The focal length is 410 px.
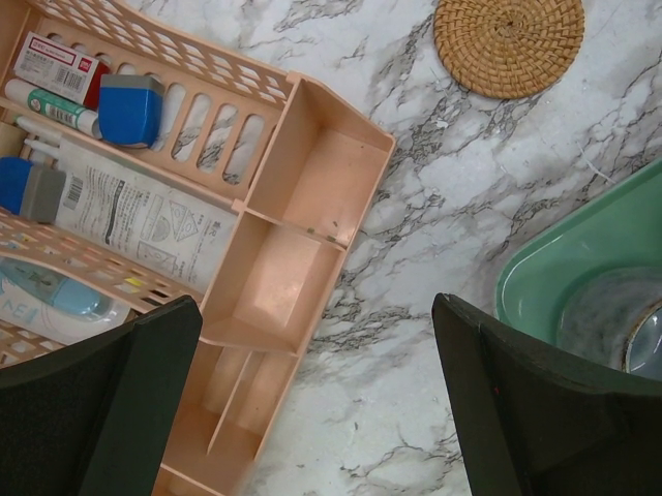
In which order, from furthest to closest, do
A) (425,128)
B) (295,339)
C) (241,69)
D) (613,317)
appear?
(425,128) > (295,339) > (241,69) > (613,317)

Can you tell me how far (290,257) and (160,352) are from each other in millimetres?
183

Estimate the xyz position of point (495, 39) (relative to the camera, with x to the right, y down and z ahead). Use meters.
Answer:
(0.120, -0.159, 0.299)

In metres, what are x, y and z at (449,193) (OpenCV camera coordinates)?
(0.087, -0.045, 0.307)

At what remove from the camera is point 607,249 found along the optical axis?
0.29 m

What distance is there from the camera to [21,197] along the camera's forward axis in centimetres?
31.0

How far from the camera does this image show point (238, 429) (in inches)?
12.07

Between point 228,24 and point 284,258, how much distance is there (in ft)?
0.65

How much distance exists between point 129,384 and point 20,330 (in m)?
0.29

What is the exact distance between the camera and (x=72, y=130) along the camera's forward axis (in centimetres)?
24.3

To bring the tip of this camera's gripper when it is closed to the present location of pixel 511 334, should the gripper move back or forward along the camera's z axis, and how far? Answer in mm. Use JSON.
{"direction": "back", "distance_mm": 48}

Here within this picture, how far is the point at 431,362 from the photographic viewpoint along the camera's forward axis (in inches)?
12.14

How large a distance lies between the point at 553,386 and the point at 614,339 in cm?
18.6

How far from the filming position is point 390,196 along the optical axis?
312mm

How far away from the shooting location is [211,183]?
32.4cm

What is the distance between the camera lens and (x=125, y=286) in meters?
0.26

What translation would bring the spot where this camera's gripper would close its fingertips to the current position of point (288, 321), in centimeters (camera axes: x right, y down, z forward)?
(-2.7, 3.1, 14.5)

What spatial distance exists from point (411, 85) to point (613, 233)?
0.18 meters

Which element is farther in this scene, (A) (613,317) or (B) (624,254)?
(B) (624,254)

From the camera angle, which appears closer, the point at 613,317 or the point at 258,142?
the point at 613,317

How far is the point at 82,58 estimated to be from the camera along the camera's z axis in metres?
0.32

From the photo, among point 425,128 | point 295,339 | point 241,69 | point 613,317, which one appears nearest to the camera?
point 613,317

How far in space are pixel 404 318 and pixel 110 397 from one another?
9.63 inches

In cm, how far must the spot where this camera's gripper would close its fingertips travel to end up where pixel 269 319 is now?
15.6

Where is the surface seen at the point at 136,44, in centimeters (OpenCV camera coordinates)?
(-15.2, -15.9, 30.6)

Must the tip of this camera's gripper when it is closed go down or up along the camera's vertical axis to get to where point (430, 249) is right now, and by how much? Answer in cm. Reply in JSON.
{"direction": "up", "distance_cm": 2.1}

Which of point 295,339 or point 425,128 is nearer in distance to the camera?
point 295,339
